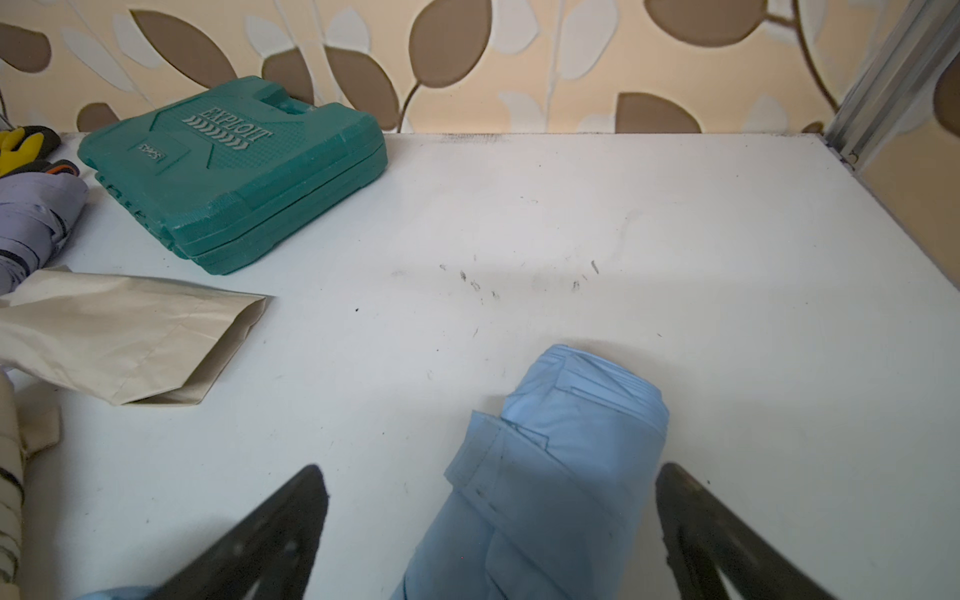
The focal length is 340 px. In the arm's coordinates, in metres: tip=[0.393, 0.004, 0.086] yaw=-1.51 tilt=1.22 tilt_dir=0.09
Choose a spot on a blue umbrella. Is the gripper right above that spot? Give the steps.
Blue umbrella: pixel (560, 468)
Spot straight below the gripper: (496, 515)
Error right in the picture ≈ 0.024 m
Error up in the picture ≈ 0.015 m
Picture right, in the arm's axes = (cos(yaw), sin(yaw)) = (cos(-1.51), sin(-1.51)) = (0.061, -0.998)
Picture up, in the arm's axes = (-sin(yaw), cos(yaw)) = (0.998, 0.061)
Move = error right × picture right + error up × picture up = 0.024 × (0.061, -0.998) + 0.015 × (0.998, 0.061) = (0.016, -0.023) m
Goal = tip + move = (0.393, 0.004) + (0.016, -0.023) = (0.409, -0.019) m
Length of the move = √(0.016² + (-0.023)²) = 0.028 m
Lined up (within 0.02 m)? 0.028 ≥ 0.02, so no
